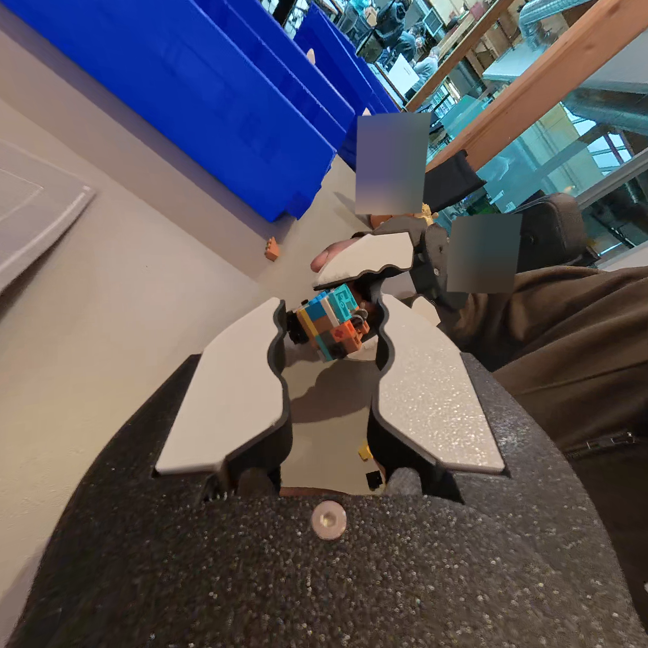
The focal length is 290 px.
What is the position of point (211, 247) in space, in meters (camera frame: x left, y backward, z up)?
(0.092, -0.242, 0.062)

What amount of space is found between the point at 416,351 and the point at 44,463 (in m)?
0.15

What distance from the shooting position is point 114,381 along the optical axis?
0.501ft

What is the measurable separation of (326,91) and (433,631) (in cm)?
49.0

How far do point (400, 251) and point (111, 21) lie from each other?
0.894 feet

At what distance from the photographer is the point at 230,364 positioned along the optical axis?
0.09m

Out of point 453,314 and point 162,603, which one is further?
point 453,314

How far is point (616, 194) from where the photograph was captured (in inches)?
137.10

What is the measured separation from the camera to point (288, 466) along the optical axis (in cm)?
19.1

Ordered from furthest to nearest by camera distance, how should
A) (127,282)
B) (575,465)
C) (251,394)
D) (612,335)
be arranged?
(612,335) > (575,465) > (127,282) > (251,394)

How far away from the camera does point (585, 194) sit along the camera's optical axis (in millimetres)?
2310

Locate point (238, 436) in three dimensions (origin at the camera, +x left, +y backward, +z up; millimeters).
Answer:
(20, -69, -26)

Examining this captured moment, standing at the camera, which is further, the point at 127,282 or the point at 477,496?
the point at 127,282

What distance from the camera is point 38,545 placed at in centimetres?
11.2

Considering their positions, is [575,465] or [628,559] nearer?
[628,559]

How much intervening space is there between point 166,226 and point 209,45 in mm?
134

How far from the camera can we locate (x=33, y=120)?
0.20 m

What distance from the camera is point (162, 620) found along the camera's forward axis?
0.04m

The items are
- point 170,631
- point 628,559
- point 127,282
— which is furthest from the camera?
point 628,559

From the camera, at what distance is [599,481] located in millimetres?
252

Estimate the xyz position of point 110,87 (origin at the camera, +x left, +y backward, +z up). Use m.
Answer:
(0.182, -0.253, 0.202)

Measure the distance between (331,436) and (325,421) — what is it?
0.47 inches

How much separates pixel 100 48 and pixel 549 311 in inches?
21.26
